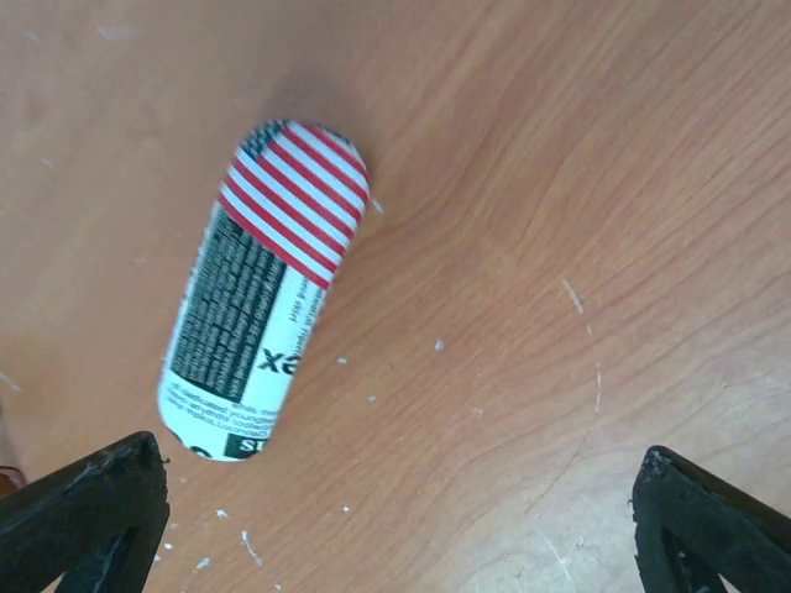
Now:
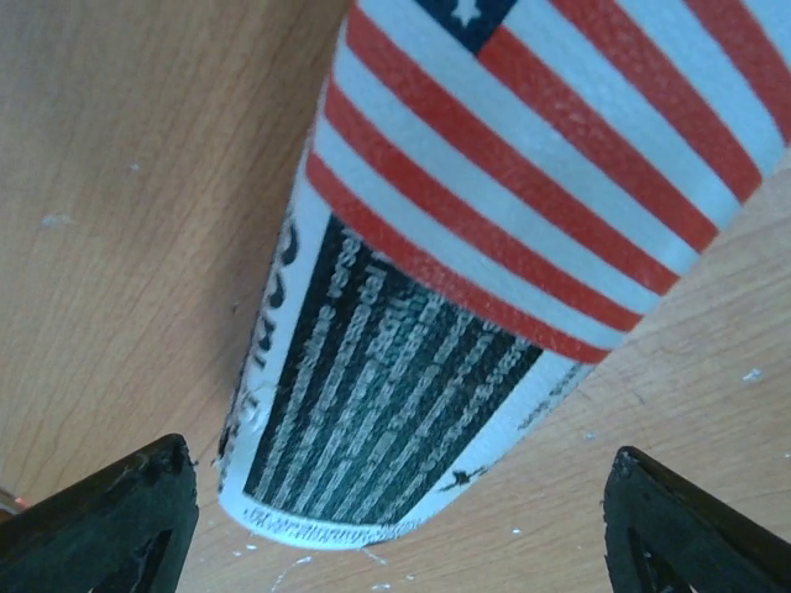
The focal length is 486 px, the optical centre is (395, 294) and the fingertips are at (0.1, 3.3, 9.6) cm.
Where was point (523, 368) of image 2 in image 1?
[281, 273]
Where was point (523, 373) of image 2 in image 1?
[282, 276]
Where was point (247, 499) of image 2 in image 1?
[170, 375]
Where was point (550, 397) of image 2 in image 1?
[299, 298]
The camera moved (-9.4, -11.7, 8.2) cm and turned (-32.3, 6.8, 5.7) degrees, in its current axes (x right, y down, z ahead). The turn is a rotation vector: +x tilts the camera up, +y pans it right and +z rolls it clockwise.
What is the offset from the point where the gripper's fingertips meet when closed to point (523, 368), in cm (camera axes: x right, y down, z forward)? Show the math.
Match in image 1: (281, 273)
Lens distortion: small
With the camera's turn undone = (281, 273) rotated by (32.3, -6.8, -5.7) degrees = (167, -32)
Disparity in y = -32 - 368 = -400 px
Pixels from centre = -32 - 294 = -326 px
Depth = (focal length · move down - pixels from centre · move ahead) / disparity = (486 · (-11.7) - (-326) · 8.2) / (-400) = (-5686.2 - (-2673.2)) / (-400) = -3013 / (-400) = 7.5 cm
Right of the camera = (x - centre x) · depth / focal length = (523 - 395) · 7.5 / 486 = 2.0 cm
Down from the camera = (y - centre y) · depth / focal length = (368 - 294) · 7.5 / 486 = 1.1 cm
From the fingertips = (right, down, depth) - fingertips = (2.0, 1.1, 7.5) - (0.1, 3.3, 9.6) = (1.9, -2.2, -2.1) cm
Between the fingers? no
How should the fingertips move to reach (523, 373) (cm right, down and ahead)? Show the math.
Match in image 1: (282, 276)
Lens distortion: small
With the camera's turn undone = (282, 276) rotated by (32.3, -6.8, -5.7) degrees = (169, -27)
Disparity in y = -27 - 373 = -400 px
Pixels from centre = -27 - 294 = -321 px
Depth = (focal length · move down - pixels from centre · move ahead) / disparity = (486 · (-11.7) - (-321) · 8.2) / (-400) = (-5686.2 - (-2632.2)) / (-400) = -3054 / (-400) = 7.6 cm
Right of the camera = (x - centre x) · depth / focal length = (523 - 395) · 7.6 / 486 = 2.0 cm
Down from the camera = (y - centre y) · depth / focal length = (373 - 294) · 7.6 / 486 = 1.2 cm
From the fingertips = (right, down, depth) - fingertips = (2.0, 1.2, 7.6) - (0.1, 3.3, 9.6) = (1.9, -2.1, -2.0) cm
Between the fingers? no
